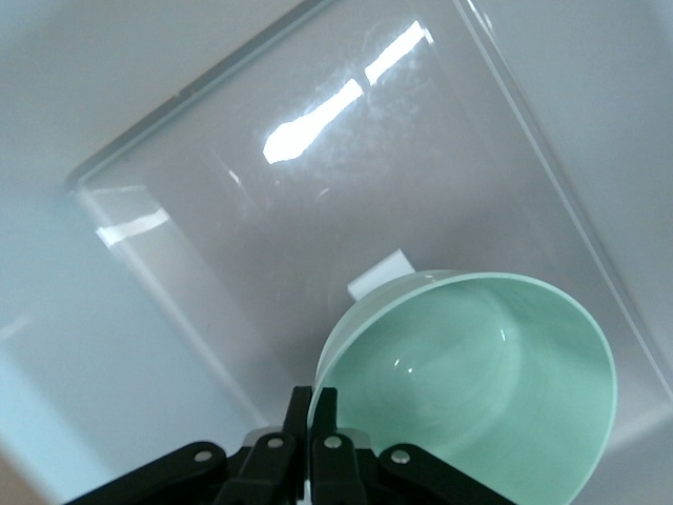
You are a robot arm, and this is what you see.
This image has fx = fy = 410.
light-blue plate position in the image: No light-blue plate in this image.
